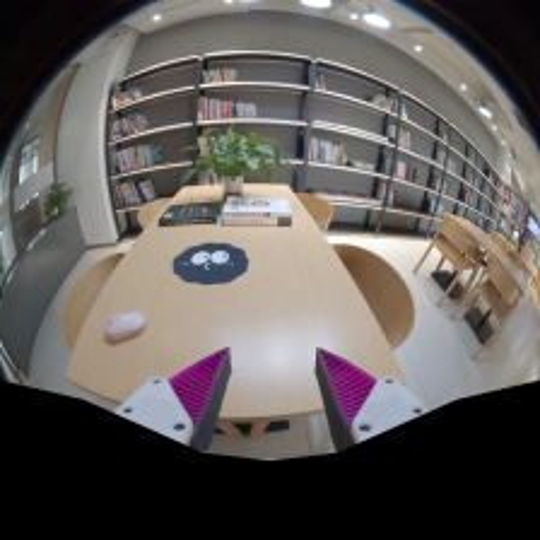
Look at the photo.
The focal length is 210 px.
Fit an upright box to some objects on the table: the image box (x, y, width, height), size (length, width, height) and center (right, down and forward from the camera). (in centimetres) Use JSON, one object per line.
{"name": "pink computer mouse", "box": [104, 311, 41, 29], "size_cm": [10.4, 4.2, 3.6], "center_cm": [-30.3, 11.9, 35.3]}

